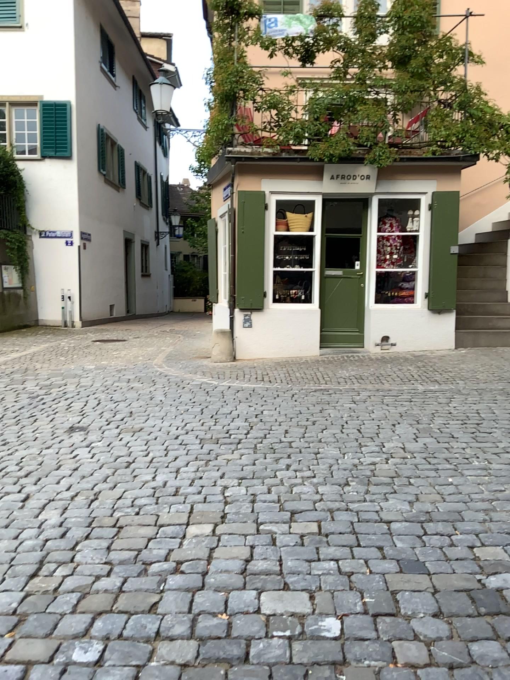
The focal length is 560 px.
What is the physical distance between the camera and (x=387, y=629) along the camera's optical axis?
2109 millimetres

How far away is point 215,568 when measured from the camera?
2.55 metres

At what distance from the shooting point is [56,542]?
284 centimetres

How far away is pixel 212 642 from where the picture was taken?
2.05 meters

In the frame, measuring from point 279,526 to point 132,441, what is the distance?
187cm

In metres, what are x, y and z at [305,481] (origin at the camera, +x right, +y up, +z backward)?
(0.31, -0.90, -3.56)

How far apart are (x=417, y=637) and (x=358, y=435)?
2.45 meters

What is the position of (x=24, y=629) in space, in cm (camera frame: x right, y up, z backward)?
(-89, -112, -216)

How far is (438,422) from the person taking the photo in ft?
15.7

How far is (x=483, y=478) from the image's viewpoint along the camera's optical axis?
353 cm

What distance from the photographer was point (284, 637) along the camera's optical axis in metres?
2.07

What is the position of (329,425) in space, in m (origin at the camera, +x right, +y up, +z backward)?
(0.62, -0.74, -4.79)

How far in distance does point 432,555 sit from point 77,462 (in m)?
2.50

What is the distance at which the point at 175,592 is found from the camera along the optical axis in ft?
7.82

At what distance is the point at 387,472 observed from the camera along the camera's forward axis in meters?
3.67

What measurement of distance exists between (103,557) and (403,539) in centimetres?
146
